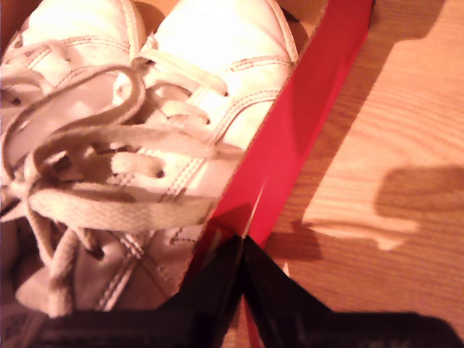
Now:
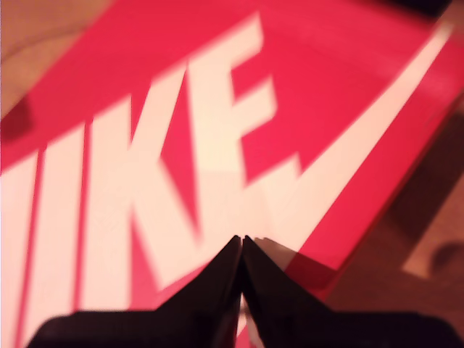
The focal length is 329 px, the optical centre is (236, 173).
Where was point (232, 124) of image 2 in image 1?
out of view
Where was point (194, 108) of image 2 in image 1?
out of view
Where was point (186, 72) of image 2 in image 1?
out of view
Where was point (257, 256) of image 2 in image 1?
on the gripper
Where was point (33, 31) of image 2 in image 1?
out of view
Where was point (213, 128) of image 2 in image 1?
out of view
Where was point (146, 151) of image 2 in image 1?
out of view
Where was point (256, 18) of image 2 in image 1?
out of view
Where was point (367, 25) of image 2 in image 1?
out of view
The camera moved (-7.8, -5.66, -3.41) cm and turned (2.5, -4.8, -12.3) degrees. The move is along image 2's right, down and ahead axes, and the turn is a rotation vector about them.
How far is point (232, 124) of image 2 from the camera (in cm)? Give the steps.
Same point in image 1: out of view, so can't triangulate
Estimated depth ≈ 16.9 cm
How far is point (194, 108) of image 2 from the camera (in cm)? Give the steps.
Same point in image 1: out of view, so can't triangulate
Estimated depth ≈ 17.8 cm
